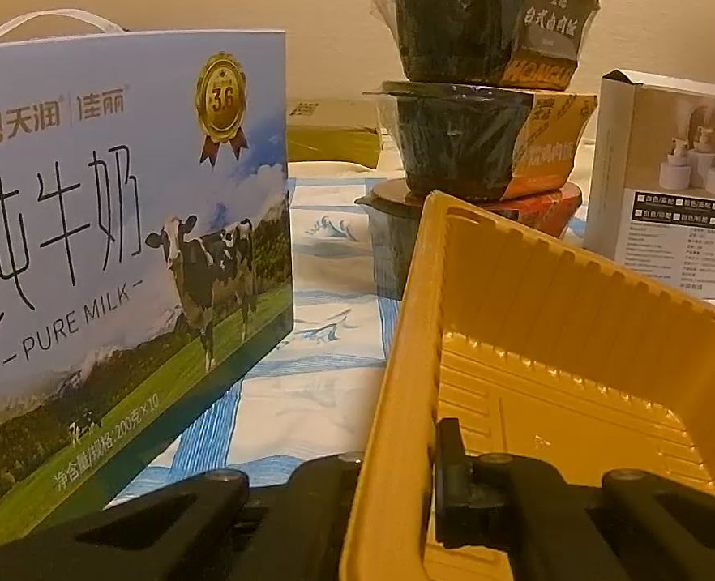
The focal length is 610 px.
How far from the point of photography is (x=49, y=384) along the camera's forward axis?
0.215 m

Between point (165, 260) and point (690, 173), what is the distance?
40.4cm

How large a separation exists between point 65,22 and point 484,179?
3.655 feet

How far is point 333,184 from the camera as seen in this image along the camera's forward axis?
2.519 ft

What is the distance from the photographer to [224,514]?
0.085m

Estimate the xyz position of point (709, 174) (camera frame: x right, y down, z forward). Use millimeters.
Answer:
(289, -96, 432)

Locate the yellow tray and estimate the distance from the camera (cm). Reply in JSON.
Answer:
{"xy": [648, 320], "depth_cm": 31.1}

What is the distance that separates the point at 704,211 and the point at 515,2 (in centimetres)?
24.1

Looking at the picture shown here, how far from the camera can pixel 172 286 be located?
28.5 cm

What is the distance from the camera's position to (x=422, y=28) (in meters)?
0.388

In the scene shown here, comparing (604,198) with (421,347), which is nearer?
(421,347)

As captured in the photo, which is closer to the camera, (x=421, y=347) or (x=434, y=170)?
(x=421, y=347)

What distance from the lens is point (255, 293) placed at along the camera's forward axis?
0.361 meters

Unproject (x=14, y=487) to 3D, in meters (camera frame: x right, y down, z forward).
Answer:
(-0.135, 0.076, 0.199)

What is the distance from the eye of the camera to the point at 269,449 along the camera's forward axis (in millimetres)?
298

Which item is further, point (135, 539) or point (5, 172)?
point (5, 172)

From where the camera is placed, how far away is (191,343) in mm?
305

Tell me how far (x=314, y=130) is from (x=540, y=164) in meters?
0.541
